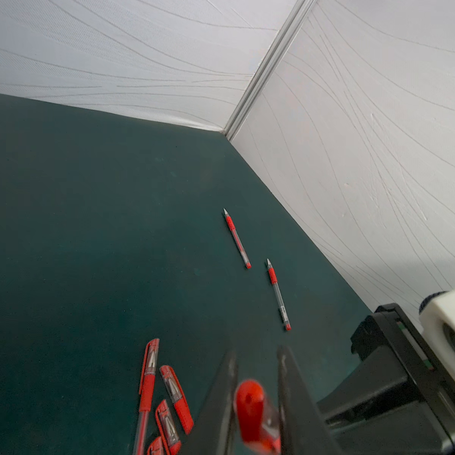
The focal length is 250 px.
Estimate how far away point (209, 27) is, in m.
0.542
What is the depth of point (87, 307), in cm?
26.9
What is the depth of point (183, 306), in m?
0.335
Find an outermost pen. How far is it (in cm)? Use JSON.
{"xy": [272, 273], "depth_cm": 47.6}
